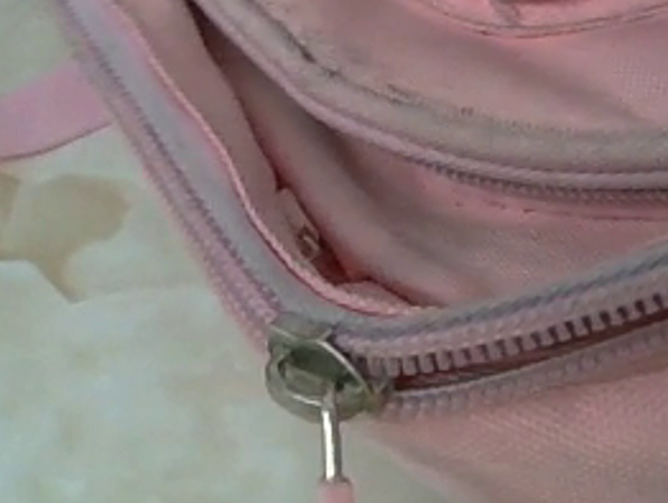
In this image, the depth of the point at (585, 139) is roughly 0.117 metres.
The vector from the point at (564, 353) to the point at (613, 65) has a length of 0.042 metres.
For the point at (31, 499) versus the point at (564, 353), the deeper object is the point at (31, 499).
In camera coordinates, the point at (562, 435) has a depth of 0.102 metres.
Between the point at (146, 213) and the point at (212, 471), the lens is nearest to the point at (212, 471).
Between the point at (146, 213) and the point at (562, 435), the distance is 0.122 metres.
